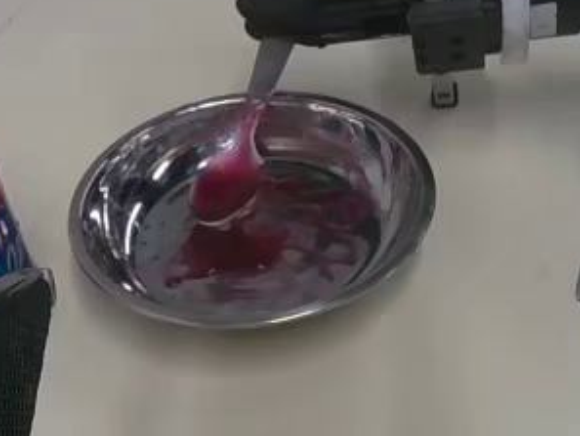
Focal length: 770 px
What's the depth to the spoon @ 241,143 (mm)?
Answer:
Around 335 mm.
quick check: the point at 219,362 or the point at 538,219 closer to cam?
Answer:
The point at 219,362.
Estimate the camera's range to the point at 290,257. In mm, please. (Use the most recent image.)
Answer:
Around 300 mm.
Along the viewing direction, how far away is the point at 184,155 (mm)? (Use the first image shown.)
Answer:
Around 339 mm.
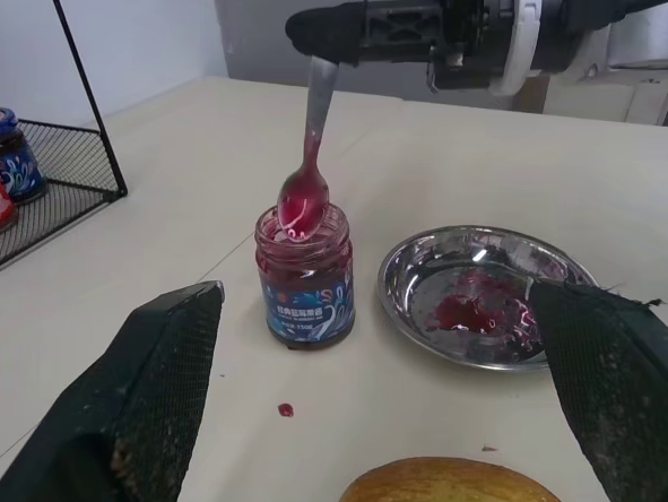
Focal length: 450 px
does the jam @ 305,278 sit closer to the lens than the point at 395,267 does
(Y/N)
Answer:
Y.
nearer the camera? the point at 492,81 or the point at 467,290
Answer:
The point at 492,81.
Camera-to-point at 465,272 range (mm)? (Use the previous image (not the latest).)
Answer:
Around 289 mm.
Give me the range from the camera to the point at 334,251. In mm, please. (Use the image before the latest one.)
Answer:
Around 300 mm.
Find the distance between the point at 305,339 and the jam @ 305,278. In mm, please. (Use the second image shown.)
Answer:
Around 47 mm.
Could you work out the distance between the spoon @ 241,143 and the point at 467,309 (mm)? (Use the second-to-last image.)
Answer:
Around 121 mm.
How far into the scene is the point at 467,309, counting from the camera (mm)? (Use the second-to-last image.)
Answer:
Around 276 mm.
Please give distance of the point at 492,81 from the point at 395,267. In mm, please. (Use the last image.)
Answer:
Around 138 mm.
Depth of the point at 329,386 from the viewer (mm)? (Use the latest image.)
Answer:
Around 259 mm.
